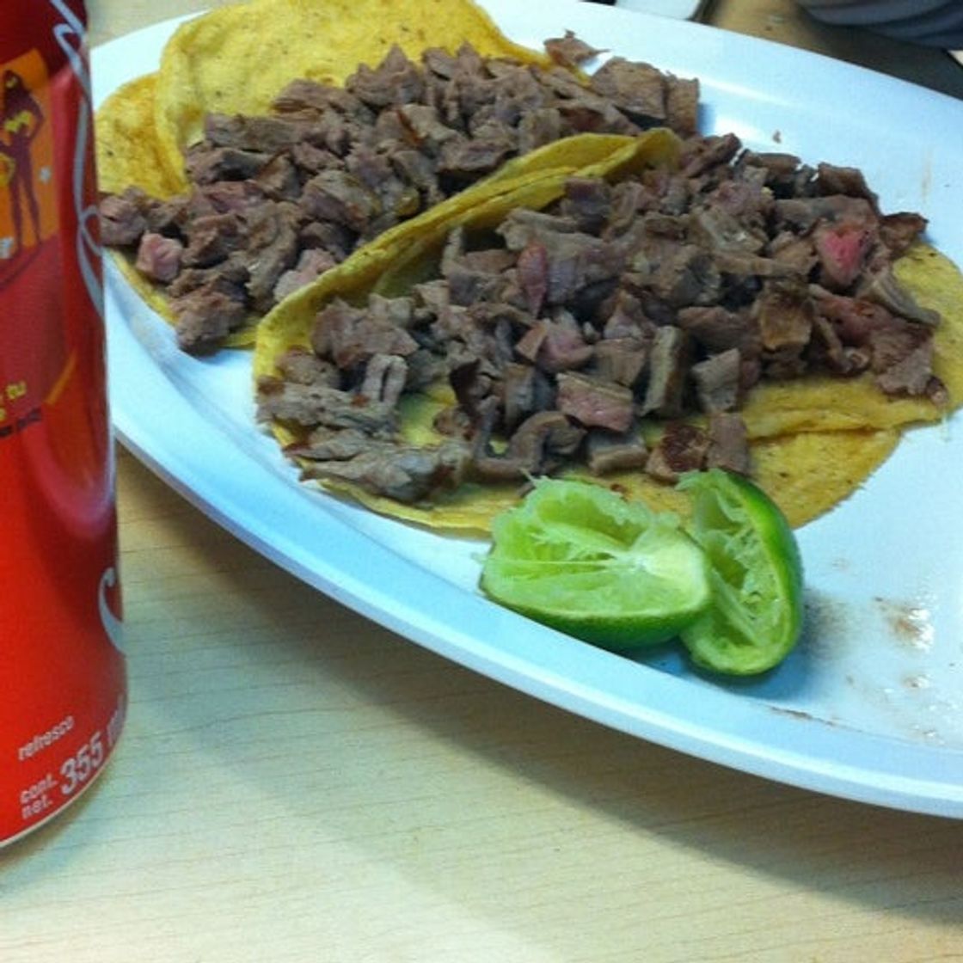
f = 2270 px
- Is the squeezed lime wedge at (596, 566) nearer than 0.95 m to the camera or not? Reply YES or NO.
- YES
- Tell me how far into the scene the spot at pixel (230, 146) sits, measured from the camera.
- 0.558 m
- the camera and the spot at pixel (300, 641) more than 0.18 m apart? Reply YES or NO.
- YES
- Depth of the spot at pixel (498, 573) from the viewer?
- 0.424 m
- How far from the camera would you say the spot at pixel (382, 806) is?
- 0.401 m
